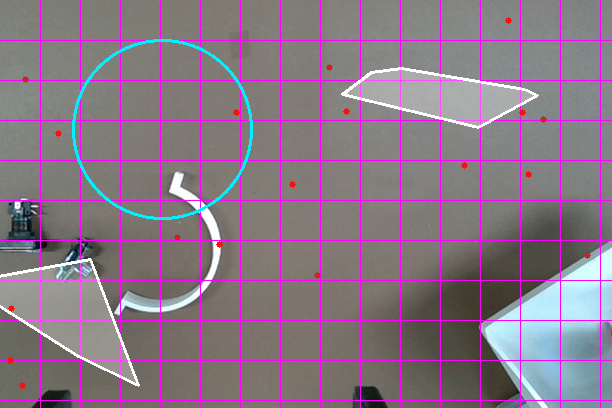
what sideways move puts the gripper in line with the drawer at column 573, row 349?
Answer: 32.1 cm to the right.
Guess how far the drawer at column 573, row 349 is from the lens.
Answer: About 44.7 cm.
